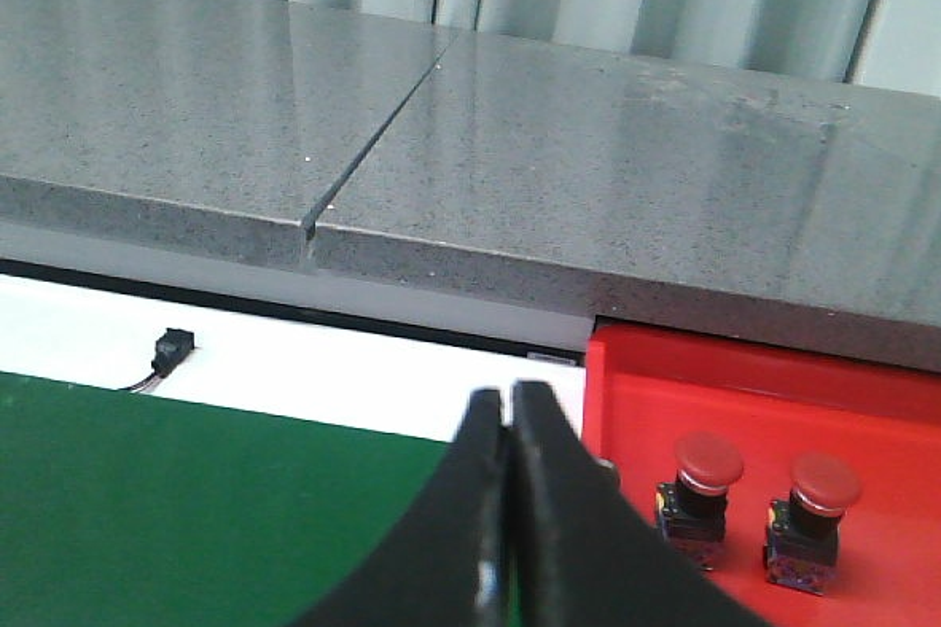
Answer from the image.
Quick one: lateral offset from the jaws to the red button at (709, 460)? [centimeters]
right by 10.6

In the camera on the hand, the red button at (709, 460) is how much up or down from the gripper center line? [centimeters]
down by 19.6

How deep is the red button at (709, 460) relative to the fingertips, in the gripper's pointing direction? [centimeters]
26.1

